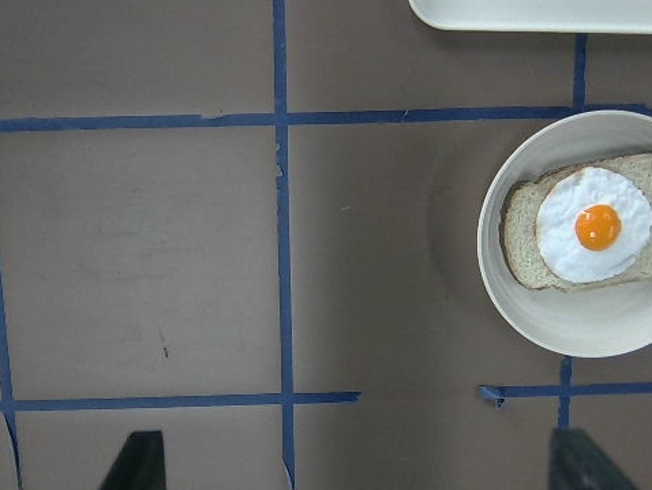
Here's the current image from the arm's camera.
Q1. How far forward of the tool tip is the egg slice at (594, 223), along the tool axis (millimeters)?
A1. 340 millimeters

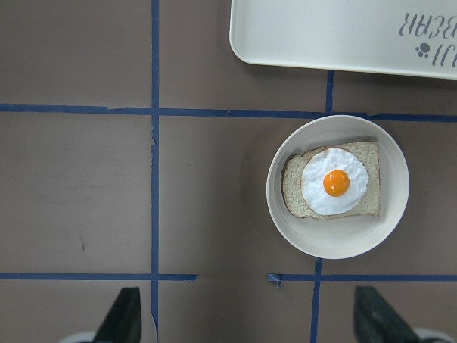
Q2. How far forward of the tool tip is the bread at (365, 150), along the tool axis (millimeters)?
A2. 330 millimeters

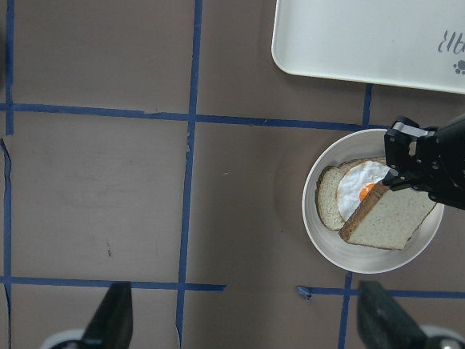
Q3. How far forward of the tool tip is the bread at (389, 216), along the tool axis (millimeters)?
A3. 294 millimeters

